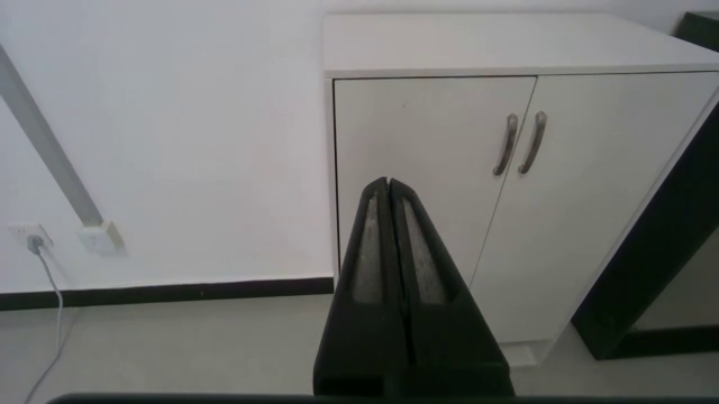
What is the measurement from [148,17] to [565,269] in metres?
0.80

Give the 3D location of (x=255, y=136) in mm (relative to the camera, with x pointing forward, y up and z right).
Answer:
(708, 137, -196)

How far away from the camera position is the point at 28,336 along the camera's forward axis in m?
0.93

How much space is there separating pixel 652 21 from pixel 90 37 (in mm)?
951

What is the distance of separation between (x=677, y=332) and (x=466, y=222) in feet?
2.44

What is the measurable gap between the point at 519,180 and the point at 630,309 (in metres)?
0.49

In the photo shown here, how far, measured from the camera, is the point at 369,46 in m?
0.44

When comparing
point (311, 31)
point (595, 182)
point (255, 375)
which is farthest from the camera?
point (255, 375)

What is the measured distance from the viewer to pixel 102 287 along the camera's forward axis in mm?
947

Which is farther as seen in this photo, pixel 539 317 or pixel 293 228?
pixel 293 228

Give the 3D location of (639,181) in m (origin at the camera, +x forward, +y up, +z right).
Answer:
(0.520, 0.038, 0.406)

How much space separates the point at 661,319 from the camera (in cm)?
79.8

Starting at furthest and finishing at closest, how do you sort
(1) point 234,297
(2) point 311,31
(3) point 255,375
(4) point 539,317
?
1. (1) point 234,297
2. (3) point 255,375
3. (4) point 539,317
4. (2) point 311,31

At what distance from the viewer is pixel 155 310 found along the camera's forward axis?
97.8 centimetres

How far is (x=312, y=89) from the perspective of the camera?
658 mm

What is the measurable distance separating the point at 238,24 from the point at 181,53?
0.11 metres

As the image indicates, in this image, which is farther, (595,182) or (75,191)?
(75,191)

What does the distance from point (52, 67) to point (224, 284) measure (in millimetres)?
586

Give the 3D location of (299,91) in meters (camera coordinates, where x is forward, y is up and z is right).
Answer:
(0.659, 0.209, -0.104)

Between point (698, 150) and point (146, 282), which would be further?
point (146, 282)

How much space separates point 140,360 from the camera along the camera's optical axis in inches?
34.62

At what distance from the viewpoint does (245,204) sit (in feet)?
2.67

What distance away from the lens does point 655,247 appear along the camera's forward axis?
68.4 centimetres
